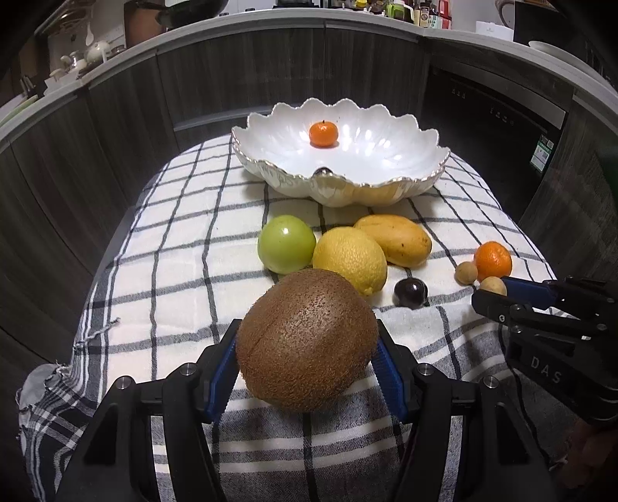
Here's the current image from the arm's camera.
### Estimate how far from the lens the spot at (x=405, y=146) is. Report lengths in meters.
about 0.318 meters

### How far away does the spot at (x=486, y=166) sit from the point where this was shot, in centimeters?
about 49.8 centimeters

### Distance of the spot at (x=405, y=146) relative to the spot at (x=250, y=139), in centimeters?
about 23.5 centimeters

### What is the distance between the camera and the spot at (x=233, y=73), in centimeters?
about 60.0 centimeters

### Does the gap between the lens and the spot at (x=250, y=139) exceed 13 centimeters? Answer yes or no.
yes

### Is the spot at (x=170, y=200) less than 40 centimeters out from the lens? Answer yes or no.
yes

